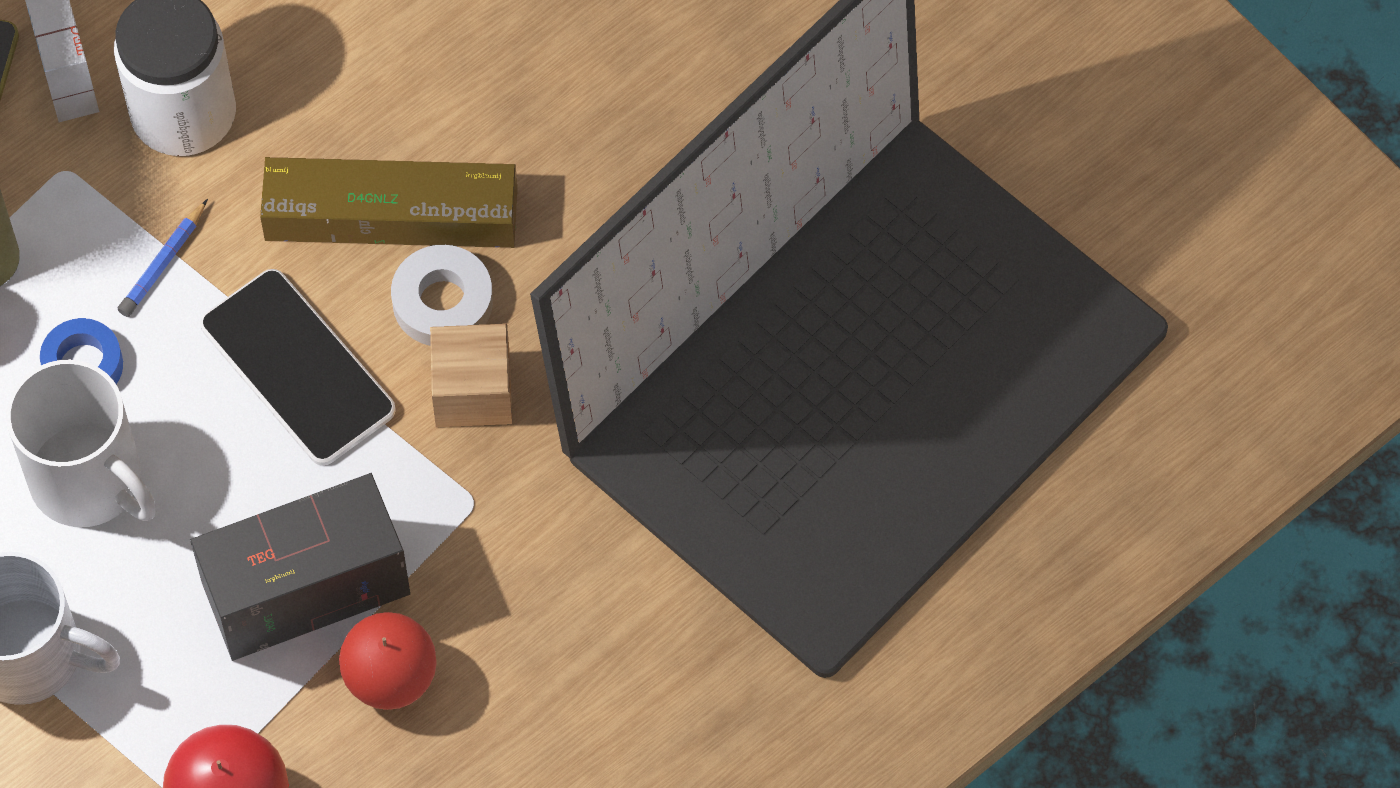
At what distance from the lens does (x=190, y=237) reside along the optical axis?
3049mm

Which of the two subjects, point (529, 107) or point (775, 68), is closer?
point (775, 68)

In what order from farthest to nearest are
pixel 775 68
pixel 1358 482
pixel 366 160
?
1. pixel 1358 482
2. pixel 366 160
3. pixel 775 68

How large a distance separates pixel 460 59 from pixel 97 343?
337mm

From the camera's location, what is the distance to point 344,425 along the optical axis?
9.770 feet

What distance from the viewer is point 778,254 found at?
3.03 m

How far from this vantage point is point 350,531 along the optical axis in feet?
9.41

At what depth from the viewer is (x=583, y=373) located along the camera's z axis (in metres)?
2.90

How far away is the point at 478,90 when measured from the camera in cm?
309.8

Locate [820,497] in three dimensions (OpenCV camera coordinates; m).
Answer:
(0.082, 0.070, 2.954)

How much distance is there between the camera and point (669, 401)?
2984mm

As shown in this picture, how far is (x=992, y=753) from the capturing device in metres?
2.89

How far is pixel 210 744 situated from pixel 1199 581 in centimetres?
67.6

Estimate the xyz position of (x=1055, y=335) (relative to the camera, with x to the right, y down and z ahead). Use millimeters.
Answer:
(246, -41, 3005)

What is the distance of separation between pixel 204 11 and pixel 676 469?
0.45 meters

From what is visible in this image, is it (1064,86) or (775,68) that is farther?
(1064,86)

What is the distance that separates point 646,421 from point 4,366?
44.7 cm
